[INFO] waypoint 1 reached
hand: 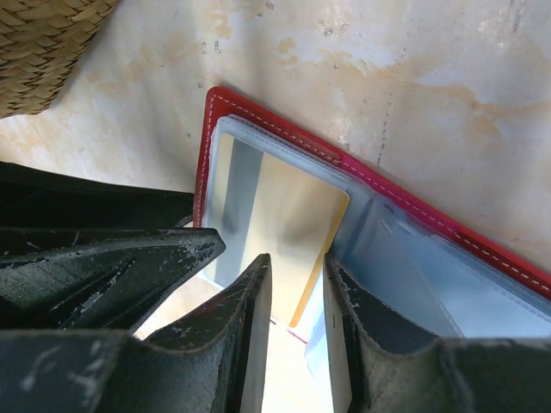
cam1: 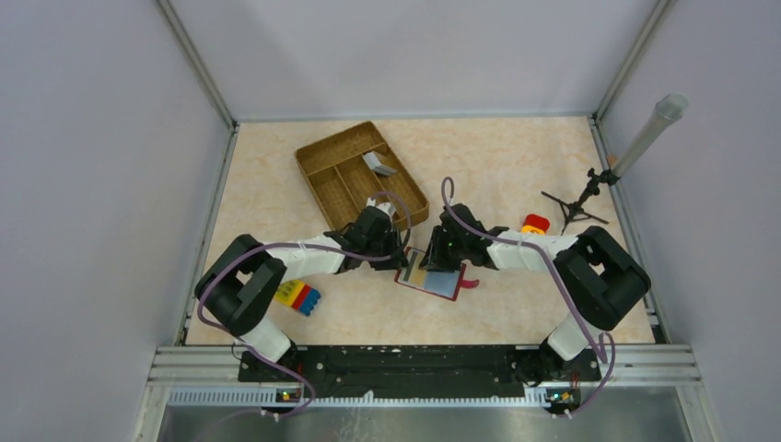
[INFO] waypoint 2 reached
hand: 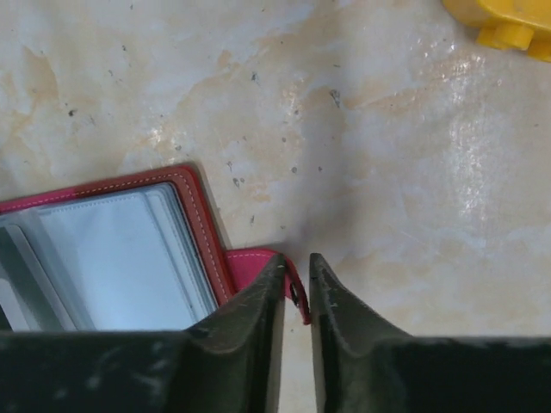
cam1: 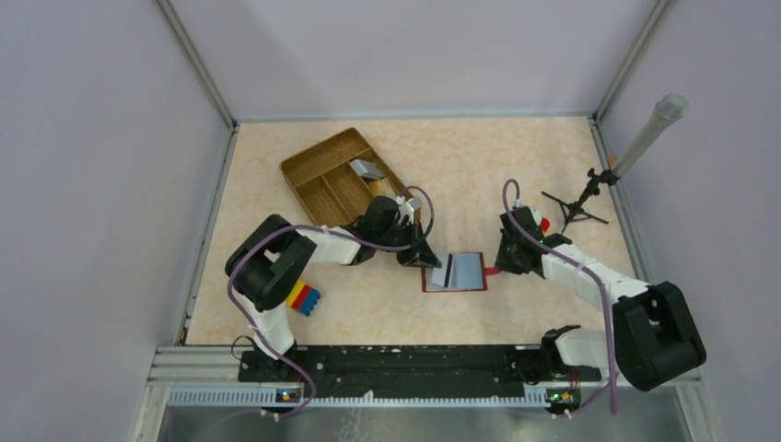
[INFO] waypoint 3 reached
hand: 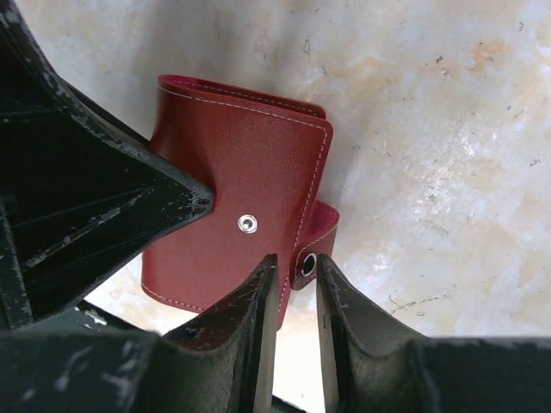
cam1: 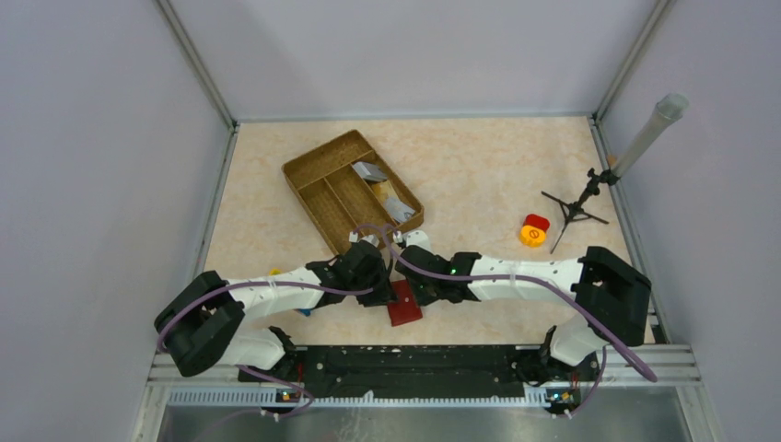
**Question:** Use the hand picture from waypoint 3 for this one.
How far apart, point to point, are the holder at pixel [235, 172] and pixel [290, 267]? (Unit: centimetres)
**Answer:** 4.8 cm.

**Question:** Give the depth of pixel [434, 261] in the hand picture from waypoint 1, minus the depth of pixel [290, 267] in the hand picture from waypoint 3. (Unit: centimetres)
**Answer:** -5.2 cm.

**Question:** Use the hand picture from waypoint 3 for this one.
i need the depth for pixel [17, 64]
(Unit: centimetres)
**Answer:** 7.9 cm.

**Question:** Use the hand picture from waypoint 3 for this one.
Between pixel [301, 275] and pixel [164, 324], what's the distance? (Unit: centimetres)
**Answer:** 9.6 cm.

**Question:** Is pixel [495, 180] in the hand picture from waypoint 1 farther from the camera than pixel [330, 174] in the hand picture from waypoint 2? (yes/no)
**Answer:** No.

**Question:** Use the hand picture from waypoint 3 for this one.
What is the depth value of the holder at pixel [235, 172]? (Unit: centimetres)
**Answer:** 15.6 cm.

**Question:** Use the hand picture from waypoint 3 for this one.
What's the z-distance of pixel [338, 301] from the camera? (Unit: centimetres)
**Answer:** 9.2 cm.

